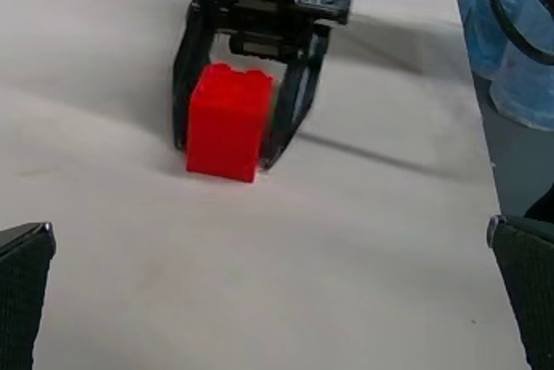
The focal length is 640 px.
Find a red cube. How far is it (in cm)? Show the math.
Pixel: (228, 125)
Edges: (217, 177), (237, 68)
Size in pixels = √((237 - 217)² + (177 - 68)²) = 111 px
Physical size ≈ 4.8 cm
Depth = focal length · physical size / size in pixels = 640 · 4.8 / 111 = 27.7 cm
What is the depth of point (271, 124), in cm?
29.0
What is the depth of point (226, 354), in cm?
20.7
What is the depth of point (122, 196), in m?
0.266
